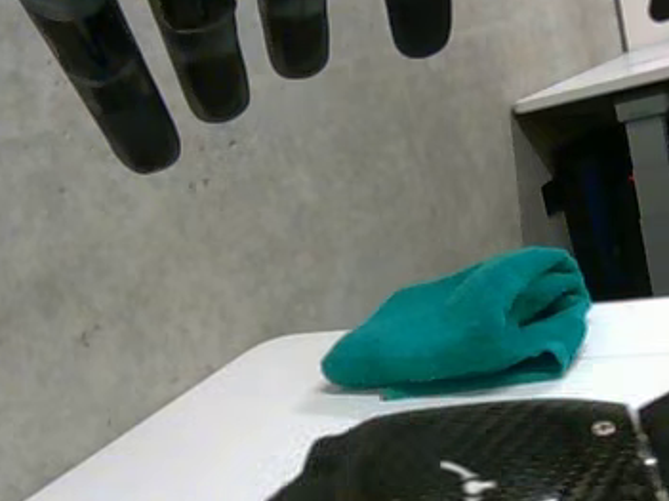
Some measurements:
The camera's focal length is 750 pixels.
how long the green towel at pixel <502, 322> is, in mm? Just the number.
222
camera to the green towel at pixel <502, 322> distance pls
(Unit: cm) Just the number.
58.7
